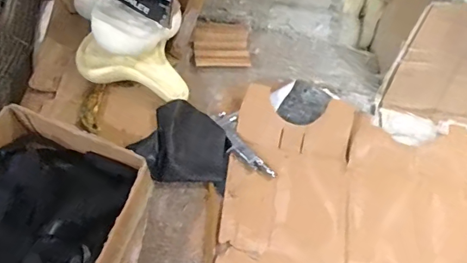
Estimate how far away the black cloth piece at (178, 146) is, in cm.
83.9
